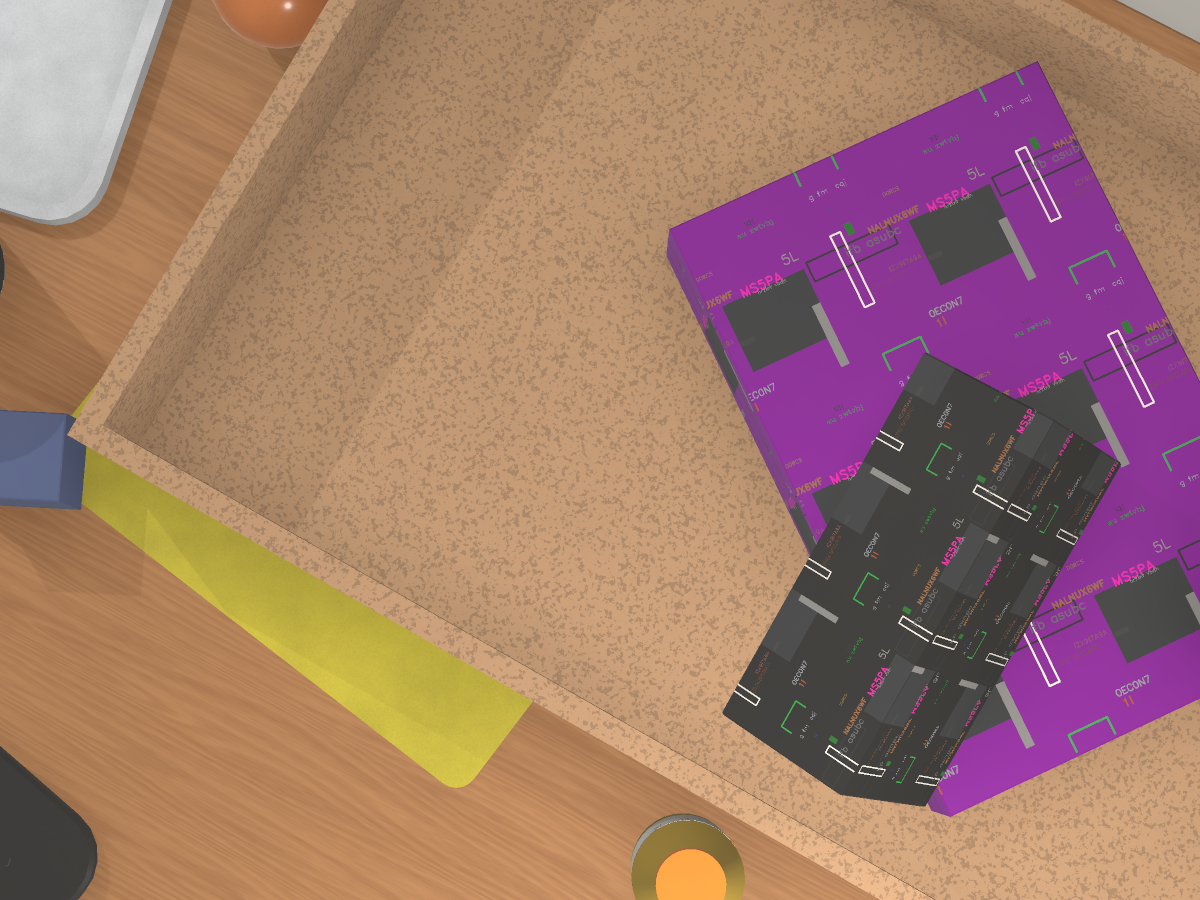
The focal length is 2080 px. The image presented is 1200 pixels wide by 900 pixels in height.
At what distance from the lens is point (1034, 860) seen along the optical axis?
3.233ft

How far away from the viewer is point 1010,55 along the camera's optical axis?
40.28 inches

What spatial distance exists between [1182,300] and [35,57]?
58.0cm

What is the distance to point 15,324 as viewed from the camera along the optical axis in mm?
1025

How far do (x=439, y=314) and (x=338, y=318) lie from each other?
0.163 feet

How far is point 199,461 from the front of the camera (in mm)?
1012

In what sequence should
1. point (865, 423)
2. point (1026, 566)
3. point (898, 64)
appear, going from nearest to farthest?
1. point (1026, 566)
2. point (865, 423)
3. point (898, 64)

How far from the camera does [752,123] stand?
40.58 inches

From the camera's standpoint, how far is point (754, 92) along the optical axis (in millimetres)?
1033

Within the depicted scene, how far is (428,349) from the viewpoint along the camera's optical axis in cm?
101.8

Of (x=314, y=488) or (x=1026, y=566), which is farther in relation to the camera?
(x=314, y=488)

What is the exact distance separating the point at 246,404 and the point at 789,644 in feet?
1.00

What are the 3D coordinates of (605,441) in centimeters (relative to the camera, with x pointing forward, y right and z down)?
(101.2, 0.3, -0.4)

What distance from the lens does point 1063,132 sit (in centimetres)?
96.9

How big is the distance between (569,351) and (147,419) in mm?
207

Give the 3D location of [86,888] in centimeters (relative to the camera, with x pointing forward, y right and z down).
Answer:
(98.8, -24.4, 20.8)
